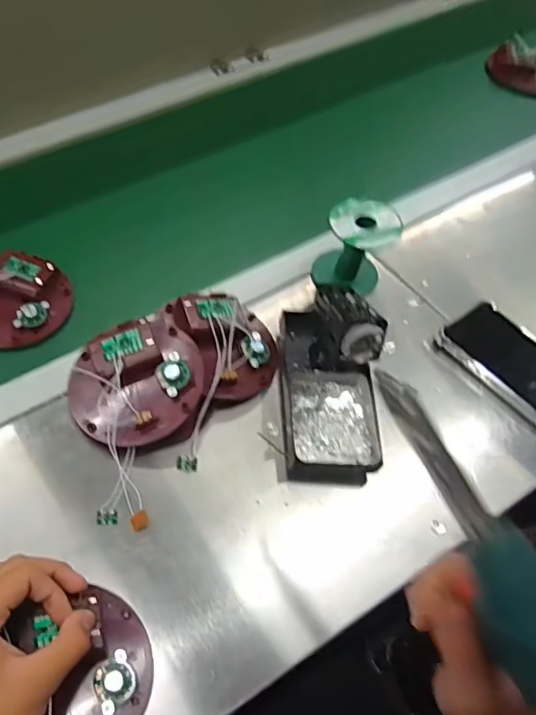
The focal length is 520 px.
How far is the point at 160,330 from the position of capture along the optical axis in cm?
47.3

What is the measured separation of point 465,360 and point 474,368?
0.44 inches

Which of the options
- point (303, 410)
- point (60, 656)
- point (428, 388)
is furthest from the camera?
point (428, 388)

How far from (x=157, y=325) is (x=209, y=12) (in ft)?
3.355

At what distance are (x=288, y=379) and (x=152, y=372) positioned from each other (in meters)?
0.129

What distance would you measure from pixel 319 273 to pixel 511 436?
250 mm

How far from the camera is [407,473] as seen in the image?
518mm

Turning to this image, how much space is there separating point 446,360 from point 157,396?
28.8cm

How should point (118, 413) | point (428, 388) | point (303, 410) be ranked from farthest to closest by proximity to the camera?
point (428, 388)
point (303, 410)
point (118, 413)

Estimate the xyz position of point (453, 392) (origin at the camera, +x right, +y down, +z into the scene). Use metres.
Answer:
(0.170, 0.043, 0.534)

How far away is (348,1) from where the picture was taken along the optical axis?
3.964 ft

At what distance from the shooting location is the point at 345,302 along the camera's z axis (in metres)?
0.438

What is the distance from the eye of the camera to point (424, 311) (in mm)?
590

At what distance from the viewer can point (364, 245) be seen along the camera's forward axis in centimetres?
55.8

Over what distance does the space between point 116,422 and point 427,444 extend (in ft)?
0.818

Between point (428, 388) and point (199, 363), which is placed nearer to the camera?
point (199, 363)

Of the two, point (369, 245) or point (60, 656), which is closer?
point (60, 656)

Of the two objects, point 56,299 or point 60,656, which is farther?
point 56,299

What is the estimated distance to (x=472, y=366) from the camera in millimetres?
543

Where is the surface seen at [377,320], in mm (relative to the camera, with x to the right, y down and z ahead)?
(75, -19, 412)

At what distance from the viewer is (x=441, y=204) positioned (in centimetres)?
71.2

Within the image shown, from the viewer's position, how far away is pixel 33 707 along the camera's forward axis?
10.06 inches

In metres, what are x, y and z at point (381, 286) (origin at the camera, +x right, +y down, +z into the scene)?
(0.114, -0.063, 0.613)
